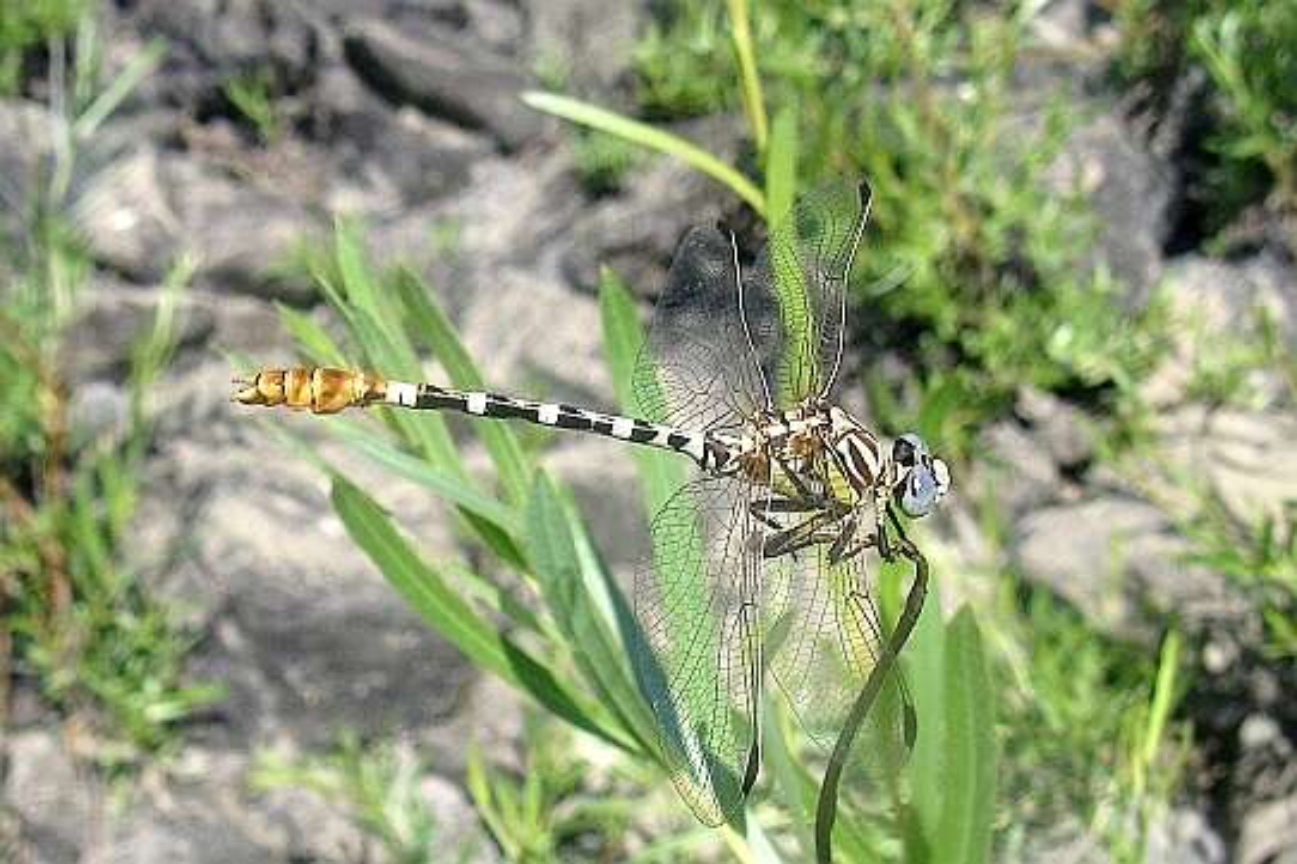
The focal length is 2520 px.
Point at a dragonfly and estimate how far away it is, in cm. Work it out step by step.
Pixel: (738, 503)
Edges: (685, 235), (829, 858)
Size in pixels = √((829 − 685)² + (858 − 235)²) = 639 px
Physical size ≈ 4.4 cm
Distance from the camera = focal length × physical size / size in pixels = 2520 × 4.4 / 639 = 17.4 cm
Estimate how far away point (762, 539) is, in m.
0.174
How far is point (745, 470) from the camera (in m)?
0.178
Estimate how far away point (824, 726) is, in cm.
17.3
